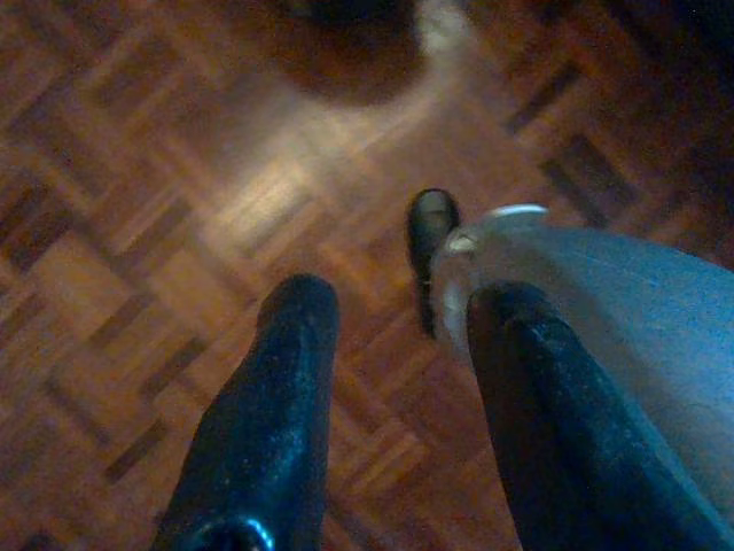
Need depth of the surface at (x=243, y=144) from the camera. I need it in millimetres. Somewhere near 621 millimetres.
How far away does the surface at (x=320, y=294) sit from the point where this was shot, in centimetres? 9.2 centimetres.
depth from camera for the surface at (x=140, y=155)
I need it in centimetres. That's 62.4 centimetres.
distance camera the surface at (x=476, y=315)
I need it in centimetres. Estimated at 9.9 centimetres.
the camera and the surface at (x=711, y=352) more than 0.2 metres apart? no
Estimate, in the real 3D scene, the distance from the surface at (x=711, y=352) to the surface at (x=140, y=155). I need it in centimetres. 67.4 centimetres or so.
